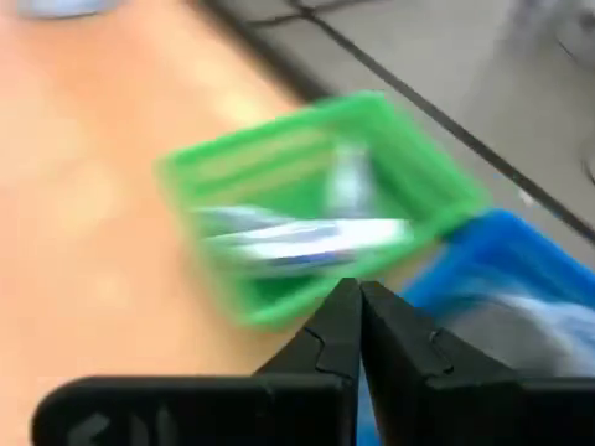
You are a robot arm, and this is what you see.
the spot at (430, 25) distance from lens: 186 centimeters
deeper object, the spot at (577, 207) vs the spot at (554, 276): the spot at (577, 207)
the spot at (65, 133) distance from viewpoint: 31 centimeters
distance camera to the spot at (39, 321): 23 centimeters
